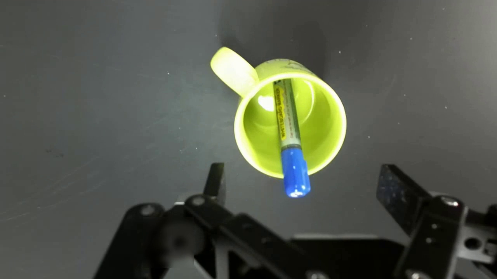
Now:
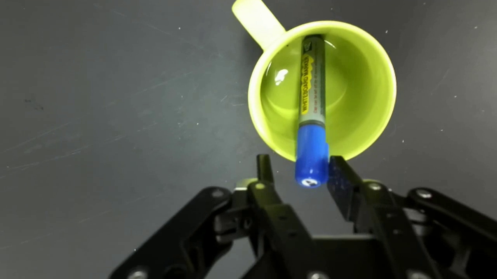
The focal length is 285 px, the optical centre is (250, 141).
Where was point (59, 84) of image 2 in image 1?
[73, 133]
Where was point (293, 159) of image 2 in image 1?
[279, 176]
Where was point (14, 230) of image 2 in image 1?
[51, 260]
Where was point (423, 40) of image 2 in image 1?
[371, 54]
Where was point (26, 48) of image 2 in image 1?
[40, 107]
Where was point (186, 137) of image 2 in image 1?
[188, 160]
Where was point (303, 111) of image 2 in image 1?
[282, 137]
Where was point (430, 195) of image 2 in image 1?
on the gripper
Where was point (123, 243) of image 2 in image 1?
hidden
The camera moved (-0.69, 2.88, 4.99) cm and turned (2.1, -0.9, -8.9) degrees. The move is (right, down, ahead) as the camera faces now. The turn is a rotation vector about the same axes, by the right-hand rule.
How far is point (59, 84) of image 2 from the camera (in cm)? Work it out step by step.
In image 1: (73, 133)
Lens distortion: small
With the camera's turn undone = (73, 133) rotated by (-2.1, 0.9, 8.9) degrees = (82, 117)
Shift in y = 117 − 84 = 33 px
Pixels from centre = 117 − 141 = -24 px
Depth = (focal length × move down − pixels from centre × move ahead) / shift = (285 × 2.88 − (-24) × 4.99) / 33 = (820.8 − (-119.76)) / 33 = 940.56 / 33 = 28.5 cm
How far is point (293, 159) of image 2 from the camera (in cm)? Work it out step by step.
In image 1: (279, 176)
Lens distortion: small
With the camera's turn undone = (279, 176) rotated by (-2.1, 0.9, 8.9) degrees = (277, 191)
Shift in y = 191 − 159 = 32 px
Pixels from centre = 191 − 141 = 50 px
Depth = (focal length × move down − pixels from centre × move ahead) / shift = (285 × 2.88 − 50 × 4.99) / 32 = (820.8 − 249.5) / 32 = 571.3 / 32 = 17.9 cm
